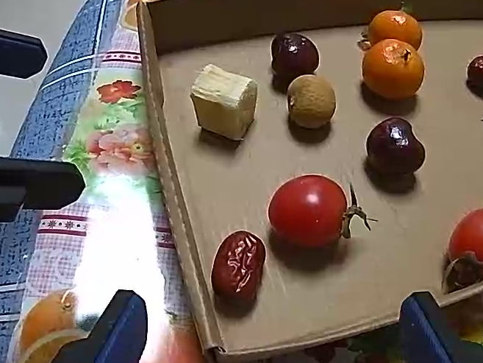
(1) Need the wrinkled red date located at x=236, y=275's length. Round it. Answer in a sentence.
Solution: A ruler laid along the wrinkled red date located at x=236, y=275 would read about 0.03 m.
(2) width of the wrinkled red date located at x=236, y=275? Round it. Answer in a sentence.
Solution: To grasp the wrinkled red date located at x=236, y=275, the gripper must open about 0.02 m.
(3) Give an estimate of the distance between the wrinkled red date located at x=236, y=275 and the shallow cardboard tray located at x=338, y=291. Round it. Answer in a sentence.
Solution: The straight-line distance between the wrinkled red date located at x=236, y=275 and the shallow cardboard tray located at x=338, y=291 is 0.05 m.
